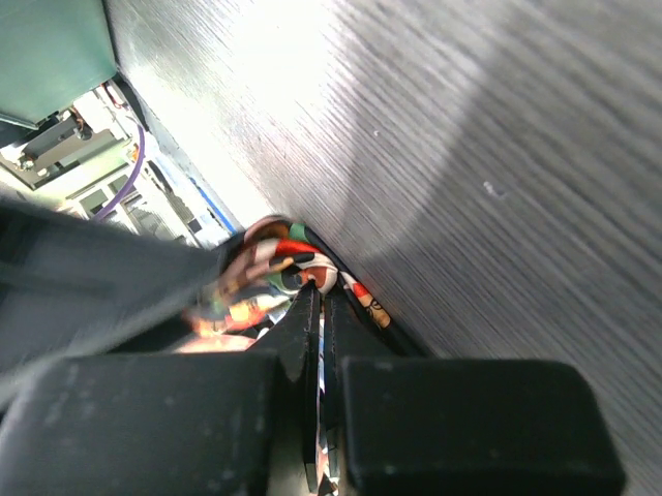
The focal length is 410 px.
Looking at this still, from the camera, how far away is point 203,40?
0.371 ft

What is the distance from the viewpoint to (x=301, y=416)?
51 mm

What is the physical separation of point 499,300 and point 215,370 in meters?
0.050

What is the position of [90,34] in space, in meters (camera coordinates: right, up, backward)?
(-0.141, 0.124, -0.233)

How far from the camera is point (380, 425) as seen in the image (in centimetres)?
3.2

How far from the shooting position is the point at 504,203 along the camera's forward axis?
5.2 cm

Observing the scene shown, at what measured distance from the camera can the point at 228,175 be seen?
0.712 ft

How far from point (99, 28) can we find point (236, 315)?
19.9 cm

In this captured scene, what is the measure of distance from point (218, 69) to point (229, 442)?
0.112 meters

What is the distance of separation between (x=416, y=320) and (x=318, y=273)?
43 millimetres

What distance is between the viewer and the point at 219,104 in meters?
0.141

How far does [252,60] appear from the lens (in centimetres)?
9.2

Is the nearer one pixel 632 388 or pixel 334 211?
pixel 632 388

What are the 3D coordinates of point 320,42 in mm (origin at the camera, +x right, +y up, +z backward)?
(-2, 33, -65)

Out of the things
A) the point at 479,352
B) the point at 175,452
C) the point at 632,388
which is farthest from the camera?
the point at 479,352

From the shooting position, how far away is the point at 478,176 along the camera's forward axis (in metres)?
0.053

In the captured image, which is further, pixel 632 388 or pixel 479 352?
pixel 479 352

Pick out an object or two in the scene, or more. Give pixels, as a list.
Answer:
- tie (279, 258)
